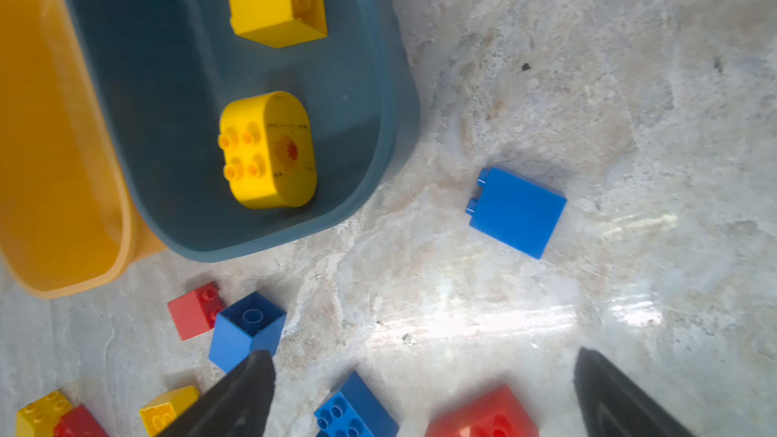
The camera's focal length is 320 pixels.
Teleop here, how wide is the blue lego at x=516, y=210 so I can set the jaws?
(a) 2.4cm
(b) 3.8cm
(c) 6.0cm
(d) 1.5cm
Answer: (b)
Find the distance between the blue brick at x=355, y=420 and the camera.
(a) 20.6cm
(b) 34.4cm
Answer: (a)
